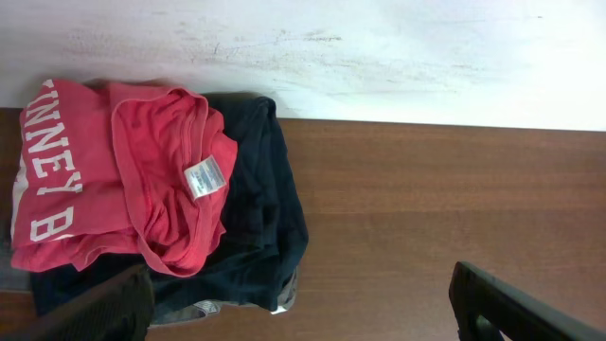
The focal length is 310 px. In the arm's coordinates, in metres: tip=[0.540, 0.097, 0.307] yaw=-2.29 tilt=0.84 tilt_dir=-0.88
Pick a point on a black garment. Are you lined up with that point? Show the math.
Black garment: at (242, 278)
Spot straight below the gripper: (259, 287)
Offset right in the picture: about -0.018 m
Offset up in the picture: about 0.010 m
Picture right, in the arm's axes = (cos(yaw), sin(yaw)) = (cos(-2.29), sin(-2.29)) = (-0.659, -0.752)
Picture up, in the arm's axes = (-sin(yaw), cos(yaw)) = (0.752, -0.659)
Move = offset right * picture right + offset up * picture up = -0.018 * (-0.659, -0.752) + 0.010 * (0.752, -0.659) = (0.019, 0.007) m
New position = tip + move = (0.540, 0.097) + (0.019, 0.007) = (0.559, 0.104) m
Length of the move = sqrt(0.019^2 + 0.007^2) = 0.02025 m
Lined up (within 0.02 m)? 0.02025 >= 0.02, so no
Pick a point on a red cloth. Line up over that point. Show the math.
Red cloth: at (116, 137)
Spot straight below the gripper: (259, 287)
Offset right in the picture: about -0.150 m
Offset up in the picture: about 0.135 m
Picture right, in the arm's axes = (cos(yaw), sin(yaw)) = (cos(-2.29), sin(-2.29)) = (-0.659, -0.752)
Picture up, in the arm's axes = (-sin(yaw), cos(yaw)) = (0.752, -0.659)
Move = offset right * picture right + offset up * picture up = -0.150 * (-0.659, -0.752) + 0.135 * (0.752, -0.659) = (0.200, 0.024) m
New position = tip + move = (0.540, 0.097) + (0.200, 0.024) = (0.740, 0.121) m
Length of the move = sqrt(0.200^2 + 0.024^2) = 0.201 m
Lined up already (within 0.02 m)? 0.201 >= 0.02, so no
